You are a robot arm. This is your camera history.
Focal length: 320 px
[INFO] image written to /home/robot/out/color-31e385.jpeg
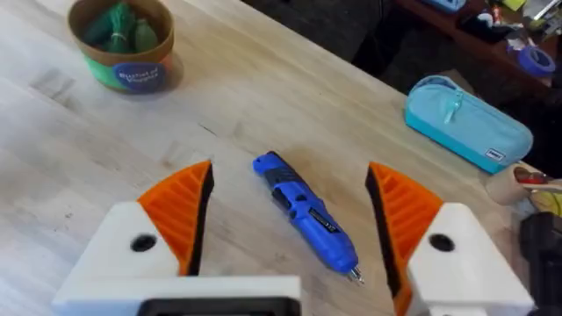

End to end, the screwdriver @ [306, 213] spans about 0.225 m.
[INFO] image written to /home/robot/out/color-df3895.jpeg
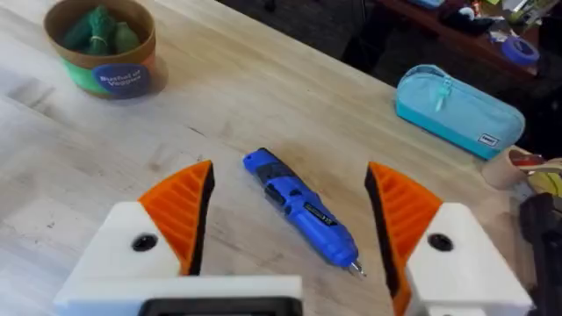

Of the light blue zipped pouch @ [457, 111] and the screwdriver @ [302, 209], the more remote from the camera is the light blue zipped pouch.
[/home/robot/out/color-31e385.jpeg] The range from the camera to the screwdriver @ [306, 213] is 0.429 m.
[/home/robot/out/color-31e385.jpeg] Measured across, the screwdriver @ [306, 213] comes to 0.049 m.
